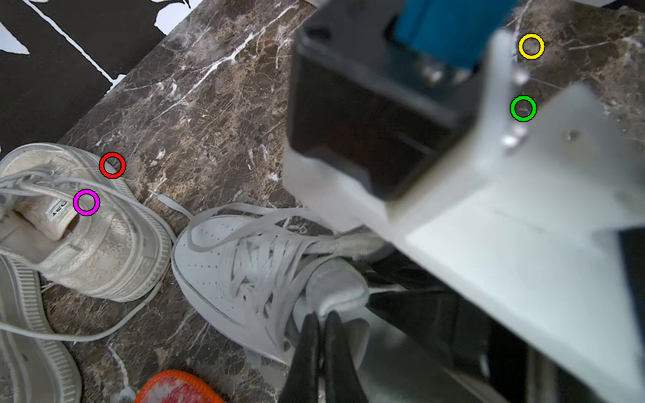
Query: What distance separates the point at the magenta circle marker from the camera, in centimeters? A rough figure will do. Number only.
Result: 22
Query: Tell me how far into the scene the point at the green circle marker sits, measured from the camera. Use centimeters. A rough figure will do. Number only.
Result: 25
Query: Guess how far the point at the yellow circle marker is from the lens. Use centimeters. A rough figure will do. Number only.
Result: 27
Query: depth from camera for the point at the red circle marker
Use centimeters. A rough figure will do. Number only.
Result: 31
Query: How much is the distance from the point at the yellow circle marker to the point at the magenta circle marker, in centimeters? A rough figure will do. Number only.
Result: 52
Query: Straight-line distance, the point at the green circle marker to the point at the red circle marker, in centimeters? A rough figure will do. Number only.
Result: 51
